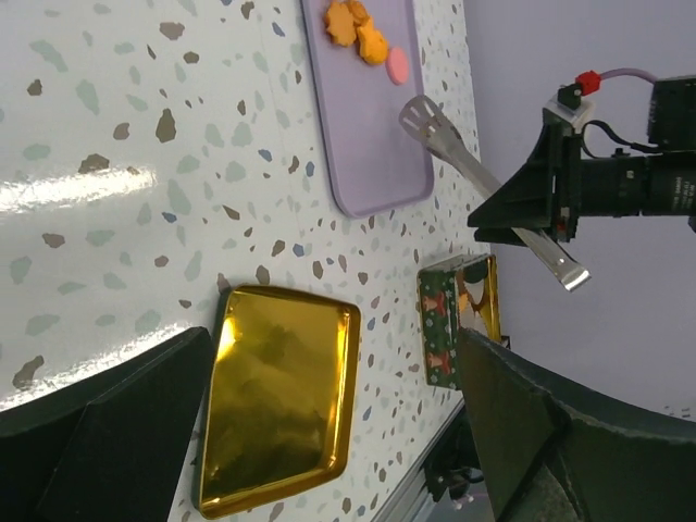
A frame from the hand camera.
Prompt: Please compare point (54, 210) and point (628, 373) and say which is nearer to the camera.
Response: point (54, 210)

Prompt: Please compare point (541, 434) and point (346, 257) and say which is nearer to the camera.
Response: point (541, 434)

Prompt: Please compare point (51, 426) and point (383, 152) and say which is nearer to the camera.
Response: point (51, 426)

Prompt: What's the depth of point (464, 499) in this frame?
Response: around 685 mm

